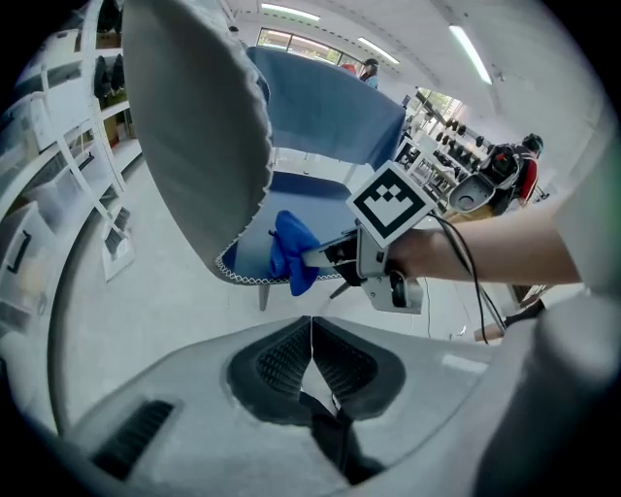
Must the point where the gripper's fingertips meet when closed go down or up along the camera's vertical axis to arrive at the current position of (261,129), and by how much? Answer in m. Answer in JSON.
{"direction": "up", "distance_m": 0.102}

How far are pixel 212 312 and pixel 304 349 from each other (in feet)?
2.052

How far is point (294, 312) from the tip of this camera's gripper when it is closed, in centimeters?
58.0

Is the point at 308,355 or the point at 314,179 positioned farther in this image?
the point at 314,179

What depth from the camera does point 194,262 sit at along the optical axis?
0.604m

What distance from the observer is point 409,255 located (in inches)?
5.99

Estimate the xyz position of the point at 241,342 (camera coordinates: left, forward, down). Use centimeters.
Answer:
(3.8, 6.8, 5.3)

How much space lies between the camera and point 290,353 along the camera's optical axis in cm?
8.0

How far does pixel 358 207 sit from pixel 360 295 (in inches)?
28.72

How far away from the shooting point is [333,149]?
0.531m

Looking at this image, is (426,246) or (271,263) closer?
(426,246)

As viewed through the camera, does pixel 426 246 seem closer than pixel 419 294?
Yes

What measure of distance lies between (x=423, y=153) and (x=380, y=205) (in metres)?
3.249

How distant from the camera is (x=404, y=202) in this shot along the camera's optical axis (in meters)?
0.121

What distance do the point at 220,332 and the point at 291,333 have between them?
61.9 centimetres

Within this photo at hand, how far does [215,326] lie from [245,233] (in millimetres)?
489

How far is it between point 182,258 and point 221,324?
38.0 centimetres

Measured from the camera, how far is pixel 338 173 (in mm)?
1602

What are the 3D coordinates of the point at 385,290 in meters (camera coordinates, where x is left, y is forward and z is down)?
(-0.090, 0.159, 0.053)

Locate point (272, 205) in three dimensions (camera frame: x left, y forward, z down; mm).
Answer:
(94, 354, -103)

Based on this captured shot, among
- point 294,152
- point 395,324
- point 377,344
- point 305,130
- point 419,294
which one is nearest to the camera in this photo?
point 377,344

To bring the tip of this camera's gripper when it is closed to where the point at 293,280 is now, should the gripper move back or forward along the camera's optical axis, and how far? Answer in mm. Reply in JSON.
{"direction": "forward", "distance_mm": 142}

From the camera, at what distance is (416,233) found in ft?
0.497

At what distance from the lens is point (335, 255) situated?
0.638ft

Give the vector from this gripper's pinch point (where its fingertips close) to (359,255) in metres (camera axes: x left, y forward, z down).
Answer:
(-0.046, 0.045, -0.043)

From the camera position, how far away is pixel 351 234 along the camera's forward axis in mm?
171

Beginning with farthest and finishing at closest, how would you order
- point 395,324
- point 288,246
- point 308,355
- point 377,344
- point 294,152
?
point 294,152, point 395,324, point 288,246, point 308,355, point 377,344
